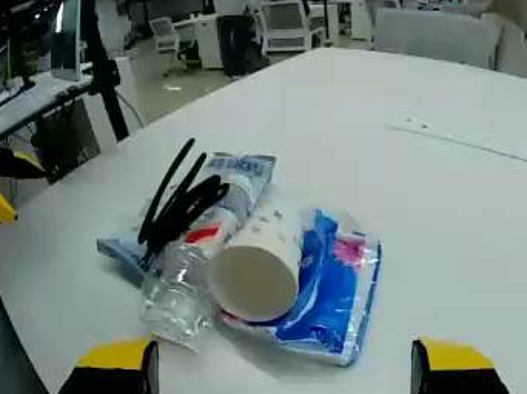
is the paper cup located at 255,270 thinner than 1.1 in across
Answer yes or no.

no

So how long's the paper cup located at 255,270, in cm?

8.9

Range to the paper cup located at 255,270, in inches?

8.6

